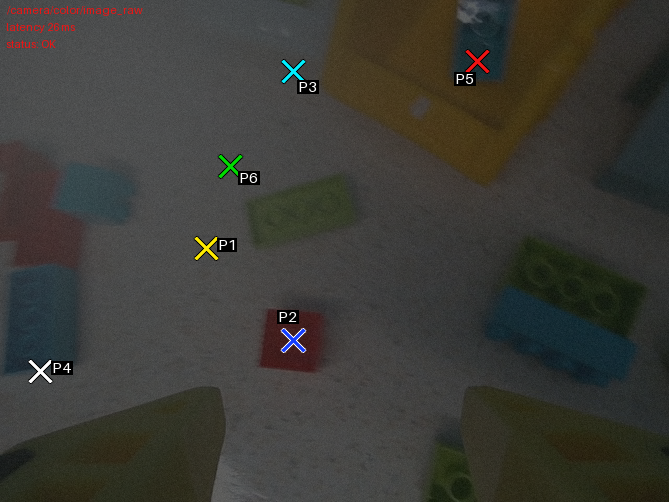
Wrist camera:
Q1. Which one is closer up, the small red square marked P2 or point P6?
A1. small red square marked P2

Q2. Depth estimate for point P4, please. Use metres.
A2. 0.258

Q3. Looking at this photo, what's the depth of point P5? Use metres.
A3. 0.253

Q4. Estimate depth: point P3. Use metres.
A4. 0.289

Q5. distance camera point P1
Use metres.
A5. 0.264

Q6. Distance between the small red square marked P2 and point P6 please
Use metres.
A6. 0.129

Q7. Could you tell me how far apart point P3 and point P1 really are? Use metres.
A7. 0.139

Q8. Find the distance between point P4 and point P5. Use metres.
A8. 0.338

